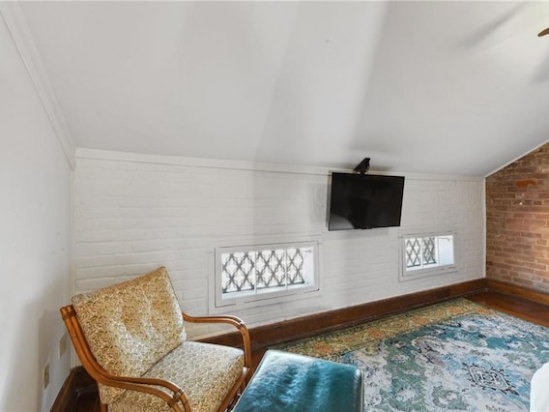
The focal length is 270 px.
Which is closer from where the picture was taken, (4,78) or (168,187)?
(4,78)

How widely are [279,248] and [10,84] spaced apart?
2223 millimetres

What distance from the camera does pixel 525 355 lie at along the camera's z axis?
238cm

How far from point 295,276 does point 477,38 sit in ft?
8.30

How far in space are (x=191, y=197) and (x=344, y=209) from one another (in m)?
1.59

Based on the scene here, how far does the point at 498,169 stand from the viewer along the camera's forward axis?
13.5ft

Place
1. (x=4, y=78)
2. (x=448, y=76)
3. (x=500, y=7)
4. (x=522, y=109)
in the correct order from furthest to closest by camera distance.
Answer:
(x=522, y=109) > (x=448, y=76) > (x=500, y=7) > (x=4, y=78)

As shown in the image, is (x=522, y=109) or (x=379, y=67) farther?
(x=522, y=109)

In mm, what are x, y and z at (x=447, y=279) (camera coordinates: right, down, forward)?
(2553, 1087, 3903)

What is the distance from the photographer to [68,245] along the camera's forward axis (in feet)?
6.32

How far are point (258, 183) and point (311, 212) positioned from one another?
27.1 inches

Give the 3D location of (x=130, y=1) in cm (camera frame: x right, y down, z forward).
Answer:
(-68, -97, 128)

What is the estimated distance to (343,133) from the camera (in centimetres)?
250

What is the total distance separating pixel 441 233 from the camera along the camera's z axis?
384 cm

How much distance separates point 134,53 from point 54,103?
611mm

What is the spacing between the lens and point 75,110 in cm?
176

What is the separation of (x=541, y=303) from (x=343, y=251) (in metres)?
2.97

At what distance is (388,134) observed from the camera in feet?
8.67

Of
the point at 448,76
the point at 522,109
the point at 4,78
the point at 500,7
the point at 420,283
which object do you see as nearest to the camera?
the point at 4,78

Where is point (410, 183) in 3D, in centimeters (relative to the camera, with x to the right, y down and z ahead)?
(183, -31, 358)

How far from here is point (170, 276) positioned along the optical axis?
231 centimetres

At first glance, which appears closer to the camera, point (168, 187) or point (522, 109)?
point (168, 187)

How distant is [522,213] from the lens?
12.6ft
